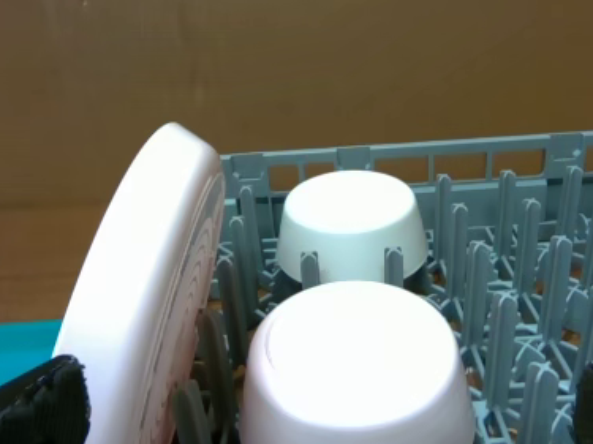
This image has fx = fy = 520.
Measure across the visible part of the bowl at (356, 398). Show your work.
True span ≈ 9.8 cm
Opposite edges: (245, 382), (465, 382)
Span in pixels = 465 − 245 = 220 px
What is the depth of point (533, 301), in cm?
38.1
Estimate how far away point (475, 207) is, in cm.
46.5
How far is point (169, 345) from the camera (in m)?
0.171
